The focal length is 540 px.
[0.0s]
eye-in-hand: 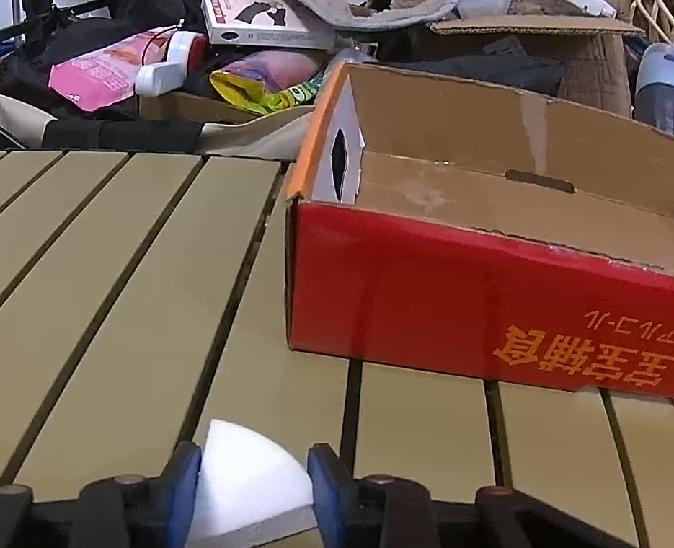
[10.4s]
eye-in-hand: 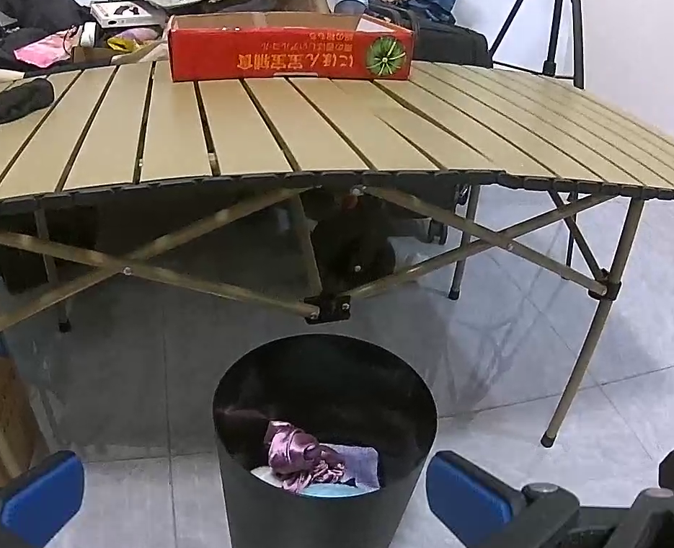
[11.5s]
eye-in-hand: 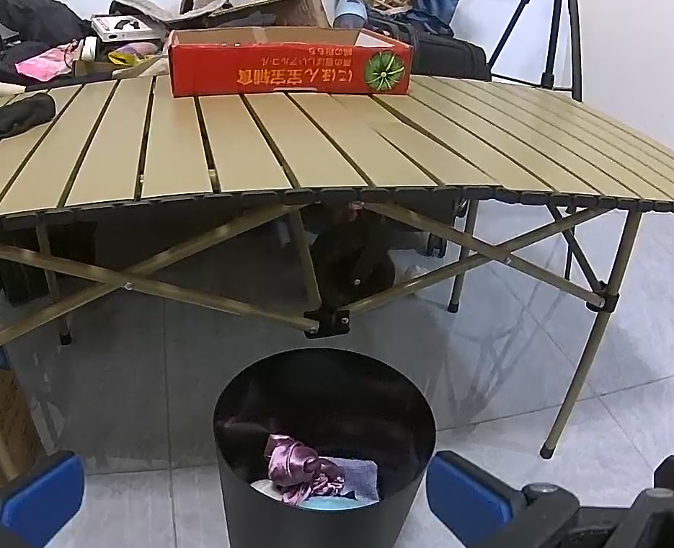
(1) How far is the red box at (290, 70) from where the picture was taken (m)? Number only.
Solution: 0.697
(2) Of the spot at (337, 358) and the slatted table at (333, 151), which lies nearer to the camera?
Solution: slatted table at (333, 151)
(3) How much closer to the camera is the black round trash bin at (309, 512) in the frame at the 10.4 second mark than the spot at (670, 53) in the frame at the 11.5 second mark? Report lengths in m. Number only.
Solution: 1.630
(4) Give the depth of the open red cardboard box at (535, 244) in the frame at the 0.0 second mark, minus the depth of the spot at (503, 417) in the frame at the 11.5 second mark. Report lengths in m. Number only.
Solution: -0.729
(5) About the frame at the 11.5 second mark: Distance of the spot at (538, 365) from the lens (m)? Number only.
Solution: 1.051
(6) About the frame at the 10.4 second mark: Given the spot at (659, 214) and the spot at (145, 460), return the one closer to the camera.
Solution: spot at (145, 460)
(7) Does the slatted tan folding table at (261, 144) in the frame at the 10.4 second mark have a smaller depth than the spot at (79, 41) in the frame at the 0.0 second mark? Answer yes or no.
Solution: Yes.
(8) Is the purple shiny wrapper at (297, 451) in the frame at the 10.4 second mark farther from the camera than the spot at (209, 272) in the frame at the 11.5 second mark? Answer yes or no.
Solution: No.
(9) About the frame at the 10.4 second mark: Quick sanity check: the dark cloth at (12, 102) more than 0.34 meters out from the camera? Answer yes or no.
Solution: Yes.
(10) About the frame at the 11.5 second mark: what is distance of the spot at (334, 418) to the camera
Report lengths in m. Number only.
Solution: 0.649
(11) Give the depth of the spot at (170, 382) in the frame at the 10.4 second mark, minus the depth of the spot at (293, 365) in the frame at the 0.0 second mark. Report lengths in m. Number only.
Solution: 0.672
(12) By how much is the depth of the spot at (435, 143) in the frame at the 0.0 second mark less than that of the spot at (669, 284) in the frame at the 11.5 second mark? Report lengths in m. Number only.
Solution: 1.019
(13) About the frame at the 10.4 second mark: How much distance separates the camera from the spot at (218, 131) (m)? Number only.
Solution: 0.488
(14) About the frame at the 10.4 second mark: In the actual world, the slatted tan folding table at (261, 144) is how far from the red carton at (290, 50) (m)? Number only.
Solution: 0.294
